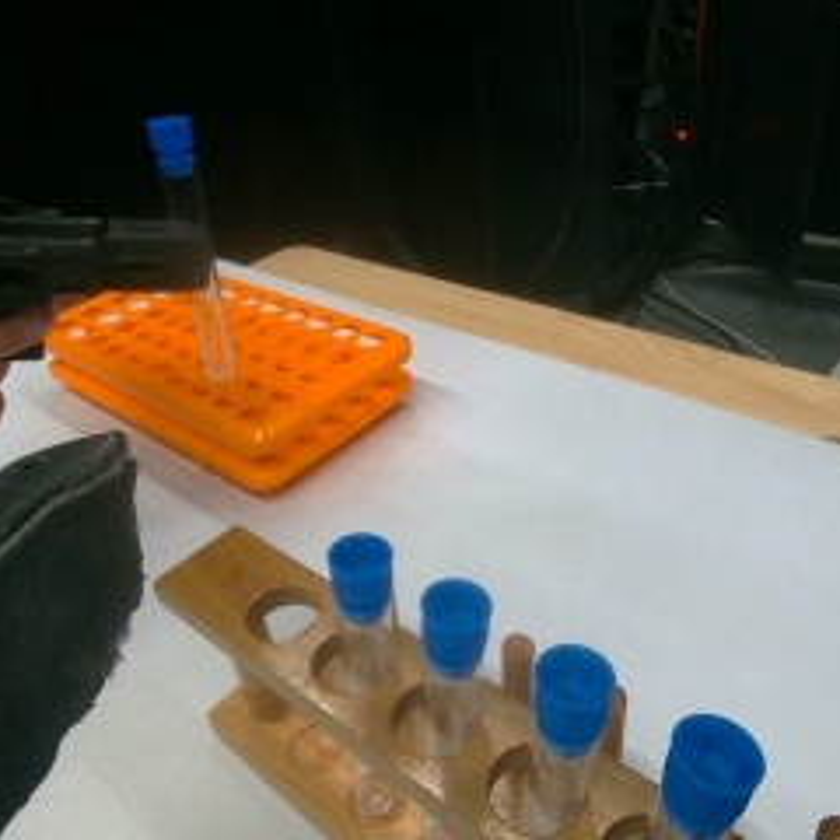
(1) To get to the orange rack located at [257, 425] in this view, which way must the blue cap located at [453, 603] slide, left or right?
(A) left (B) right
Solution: (A) left
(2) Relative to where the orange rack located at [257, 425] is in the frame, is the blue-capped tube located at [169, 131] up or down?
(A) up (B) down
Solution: (A) up
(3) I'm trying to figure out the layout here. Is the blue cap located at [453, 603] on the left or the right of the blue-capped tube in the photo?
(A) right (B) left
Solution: (A) right
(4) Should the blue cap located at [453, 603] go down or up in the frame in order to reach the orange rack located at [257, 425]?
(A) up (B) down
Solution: (A) up
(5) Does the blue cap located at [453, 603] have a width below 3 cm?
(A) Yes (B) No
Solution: (A) Yes
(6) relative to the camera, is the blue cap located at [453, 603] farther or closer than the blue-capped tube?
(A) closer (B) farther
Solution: (A) closer
